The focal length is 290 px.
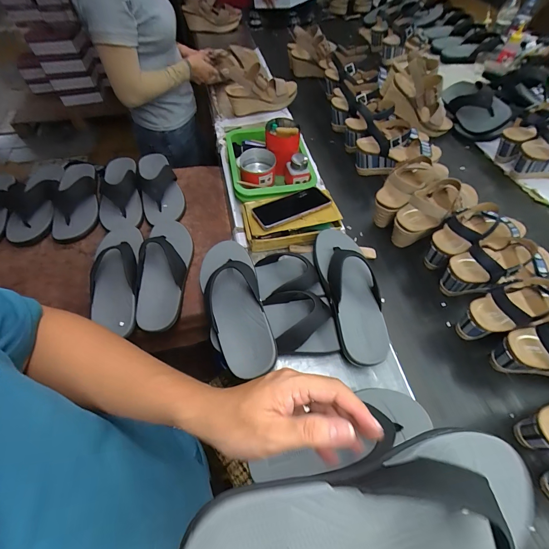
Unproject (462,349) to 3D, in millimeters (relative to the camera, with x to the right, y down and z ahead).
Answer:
(363, 145, 569)

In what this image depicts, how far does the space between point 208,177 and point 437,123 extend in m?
0.710

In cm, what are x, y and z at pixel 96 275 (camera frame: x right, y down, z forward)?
(-38.5, 0.2, 63.9)

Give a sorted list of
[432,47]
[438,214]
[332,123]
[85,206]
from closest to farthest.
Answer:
[438,214] < [85,206] < [332,123] < [432,47]

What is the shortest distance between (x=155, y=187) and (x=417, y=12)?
147.6 cm

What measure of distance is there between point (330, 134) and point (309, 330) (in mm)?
705

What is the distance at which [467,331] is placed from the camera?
0.534 m

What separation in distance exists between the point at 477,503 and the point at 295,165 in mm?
643

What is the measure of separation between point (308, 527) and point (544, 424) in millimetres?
432

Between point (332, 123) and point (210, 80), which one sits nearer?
point (332, 123)

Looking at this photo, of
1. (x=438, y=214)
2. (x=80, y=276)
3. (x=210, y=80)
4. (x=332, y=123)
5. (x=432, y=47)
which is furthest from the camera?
(x=432, y=47)

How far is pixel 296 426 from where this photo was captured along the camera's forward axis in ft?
0.683

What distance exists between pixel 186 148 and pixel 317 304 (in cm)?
86.3

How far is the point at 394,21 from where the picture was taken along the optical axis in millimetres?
1222

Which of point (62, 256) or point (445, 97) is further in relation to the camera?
point (445, 97)

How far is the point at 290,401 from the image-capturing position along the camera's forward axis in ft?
0.735

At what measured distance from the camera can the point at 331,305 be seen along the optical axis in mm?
539

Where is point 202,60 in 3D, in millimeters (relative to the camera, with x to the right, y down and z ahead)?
(-240, -710, 978)

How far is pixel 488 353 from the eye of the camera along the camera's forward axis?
54.9cm

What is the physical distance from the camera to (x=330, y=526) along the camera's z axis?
0.584 ft

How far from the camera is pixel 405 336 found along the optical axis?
0.613 metres

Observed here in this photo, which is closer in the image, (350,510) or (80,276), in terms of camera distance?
(350,510)

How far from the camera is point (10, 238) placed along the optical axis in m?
0.736
